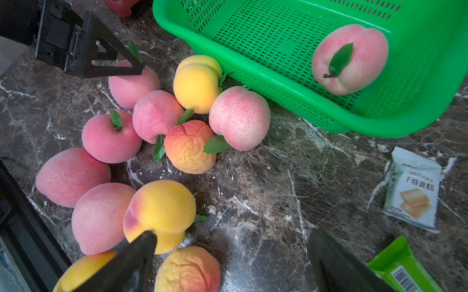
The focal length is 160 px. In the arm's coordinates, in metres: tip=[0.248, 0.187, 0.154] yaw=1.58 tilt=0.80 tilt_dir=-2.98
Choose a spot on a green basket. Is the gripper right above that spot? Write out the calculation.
Green basket: at (262, 38)
Spot straight below the gripper: (249, 218)
Error right in the image ≈ 0.031 m
Error up in the image ≈ 0.294 m
Image right, in the arm's axes = (cos(yaw), sin(yaw)) = (cos(1.58), sin(1.58)) = (-0.009, 1.000)
Image up, in the arm's axes = (-sin(yaw), cos(yaw)) = (-1.000, -0.009)
Move = error right × image right + error up × image up = 0.031 × (-0.009, 1.000) + 0.294 × (-1.000, -0.009) = (-0.294, 0.028) m
Goal = tip + move = (0.248, 0.187) + (-0.294, 0.028) = (-0.046, 0.215) m
Length of the move = √((-0.294)² + 0.028²) = 0.295 m
Lined up (within 0.02 m)? 0.295 ≥ 0.02, so no
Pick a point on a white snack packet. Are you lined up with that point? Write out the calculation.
White snack packet: at (412, 199)
Spot straight below the gripper: (249, 218)
Error right in the image ≈ 0.194 m
Error up in the image ≈ 0.025 m
Image right, in the arm's axes = (cos(yaw), sin(yaw)) = (cos(1.58), sin(1.58)) = (-0.009, 1.000)
Image up, in the arm's axes = (-sin(yaw), cos(yaw)) = (-1.000, -0.009)
Move = error right × image right + error up × image up = 0.194 × (-0.009, 1.000) + 0.025 × (-1.000, -0.009) = (-0.027, 0.194) m
Goal = tip + move = (0.248, 0.187) + (-0.027, 0.194) = (0.221, 0.381) m
Length of the move = √((-0.027)² + 0.194²) = 0.196 m
Lined up (within 0.02 m)? 0.196 ≥ 0.02, so no
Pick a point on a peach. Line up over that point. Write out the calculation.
Peach: at (72, 172)
Spot straight below the gripper: (249, 218)
Error right in the image ≈ -0.235 m
Error up in the image ≈ 0.052 m
Image right, in the arm's axes = (cos(yaw), sin(yaw)) = (cos(1.58), sin(1.58)) = (-0.009, 1.000)
Image up, in the arm's axes = (-sin(yaw), cos(yaw)) = (-1.000, -0.009)
Move = error right × image right + error up × image up = -0.235 × (-0.009, 1.000) + 0.052 × (-1.000, -0.009) = (-0.050, -0.235) m
Goal = tip + move = (0.248, 0.187) + (-0.050, -0.235) = (0.198, -0.048) m
Length of the move = √((-0.050)² + (-0.235)²) = 0.240 m
Already lined up (within 0.02 m)? 0.240 ≥ 0.02, so no
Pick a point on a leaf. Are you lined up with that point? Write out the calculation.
Leaf: at (217, 145)
Spot straight below the gripper: (249, 218)
Error right in the image ≈ -0.037 m
Error up in the image ≈ 0.085 m
Image right, in the arm's axes = (cos(yaw), sin(yaw)) = (cos(1.58), sin(1.58)) = (-0.009, 1.000)
Image up, in the arm's axes = (-sin(yaw), cos(yaw)) = (-1.000, -0.009)
Move = error right × image right + error up × image up = -0.037 × (-0.009, 1.000) + 0.085 × (-1.000, -0.009) = (-0.085, -0.038) m
Goal = tip + move = (0.248, 0.187) + (-0.085, -0.038) = (0.163, 0.149) m
Length of the move = √((-0.085)² + (-0.038)²) = 0.093 m
Lined up (within 0.02 m)? 0.093 ≥ 0.02, so no
